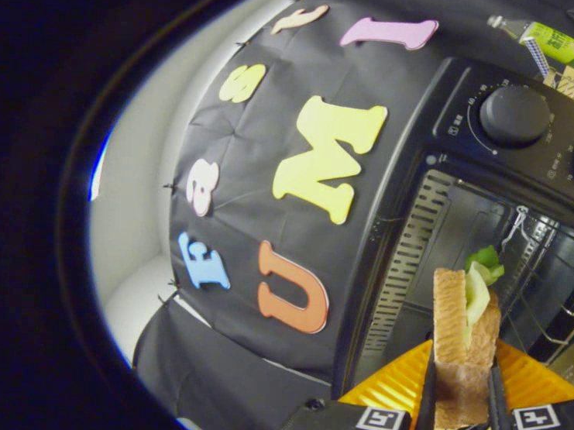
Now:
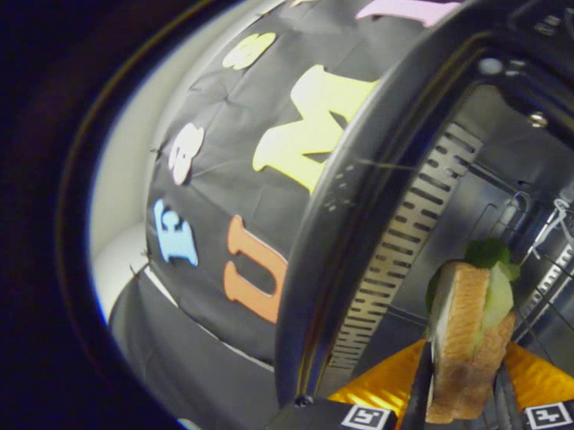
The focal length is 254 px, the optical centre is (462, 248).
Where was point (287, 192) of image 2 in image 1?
[310, 216]
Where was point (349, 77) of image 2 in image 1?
[348, 106]
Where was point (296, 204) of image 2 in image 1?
[319, 226]
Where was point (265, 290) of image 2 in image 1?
[298, 305]
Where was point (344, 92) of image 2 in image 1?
[346, 121]
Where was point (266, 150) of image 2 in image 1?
[284, 180]
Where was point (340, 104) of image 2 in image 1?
[344, 132]
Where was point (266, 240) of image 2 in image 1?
[295, 260]
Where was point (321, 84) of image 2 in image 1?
[323, 115]
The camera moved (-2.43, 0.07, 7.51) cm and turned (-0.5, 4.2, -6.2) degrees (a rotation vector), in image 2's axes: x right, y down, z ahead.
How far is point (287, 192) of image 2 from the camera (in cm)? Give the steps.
Match in image 1: (310, 216)
Lens distortion: too large to triangulate
Depth ≈ 47.8 cm
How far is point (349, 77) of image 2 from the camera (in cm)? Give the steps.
Match in image 1: (348, 106)
Lens distortion: too large to triangulate
Depth ≈ 41.4 cm
